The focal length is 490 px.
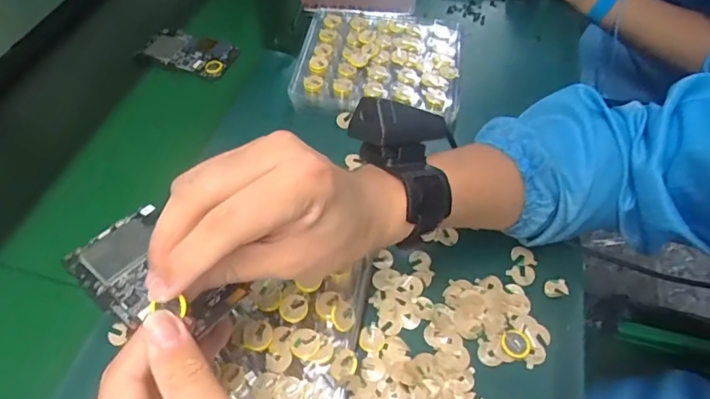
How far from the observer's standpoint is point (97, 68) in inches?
37.32

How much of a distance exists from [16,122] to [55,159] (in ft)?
0.340

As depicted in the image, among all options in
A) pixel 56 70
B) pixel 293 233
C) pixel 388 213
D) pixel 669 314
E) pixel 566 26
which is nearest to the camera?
pixel 293 233

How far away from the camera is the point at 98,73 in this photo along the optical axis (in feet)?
3.130

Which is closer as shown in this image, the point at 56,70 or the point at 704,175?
the point at 704,175

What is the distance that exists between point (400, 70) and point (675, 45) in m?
0.374

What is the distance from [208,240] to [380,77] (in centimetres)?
32.8

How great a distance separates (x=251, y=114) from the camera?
1.866 feet

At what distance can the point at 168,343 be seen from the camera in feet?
0.731

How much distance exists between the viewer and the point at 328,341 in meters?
0.333

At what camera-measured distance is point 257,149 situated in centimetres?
24.1

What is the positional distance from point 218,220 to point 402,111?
0.512 feet

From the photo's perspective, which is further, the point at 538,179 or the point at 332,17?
the point at 332,17

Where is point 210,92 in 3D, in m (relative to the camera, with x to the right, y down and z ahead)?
(-0.171, -0.126, 0.559)

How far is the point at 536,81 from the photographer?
2.159 ft

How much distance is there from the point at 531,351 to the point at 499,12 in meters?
0.434

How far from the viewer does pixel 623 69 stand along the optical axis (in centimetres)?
65.4

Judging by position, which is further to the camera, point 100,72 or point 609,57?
point 100,72

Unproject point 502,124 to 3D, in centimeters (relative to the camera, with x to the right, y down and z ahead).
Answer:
(11.5, -6.0, 38.9)

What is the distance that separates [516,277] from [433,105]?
0.186 metres

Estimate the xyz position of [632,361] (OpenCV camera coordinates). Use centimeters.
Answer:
(27.6, 16.1, 51.5)

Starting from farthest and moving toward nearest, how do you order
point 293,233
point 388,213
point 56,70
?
point 56,70
point 388,213
point 293,233

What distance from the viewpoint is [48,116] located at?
0.964m
